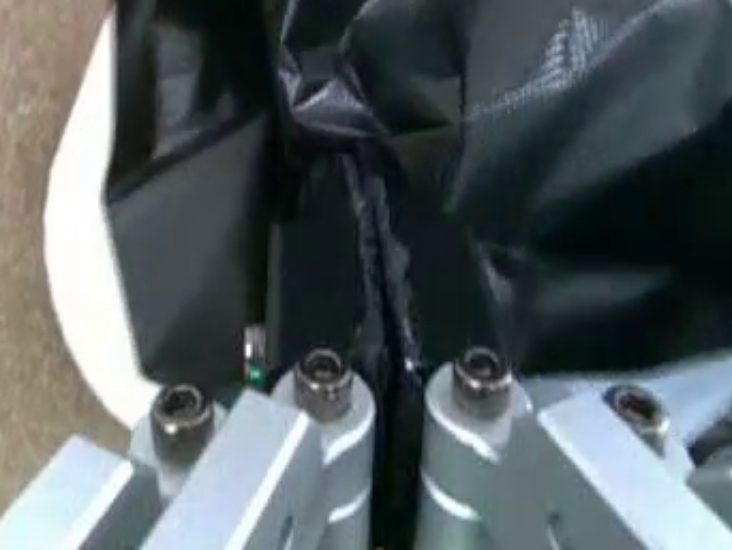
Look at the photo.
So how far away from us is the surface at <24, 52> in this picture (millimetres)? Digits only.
400
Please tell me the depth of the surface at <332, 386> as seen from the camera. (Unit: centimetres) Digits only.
9
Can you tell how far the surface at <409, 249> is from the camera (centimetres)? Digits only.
12
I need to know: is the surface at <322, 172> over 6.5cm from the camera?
Yes.
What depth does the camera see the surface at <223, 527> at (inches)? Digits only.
3
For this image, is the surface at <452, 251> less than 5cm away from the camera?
No.
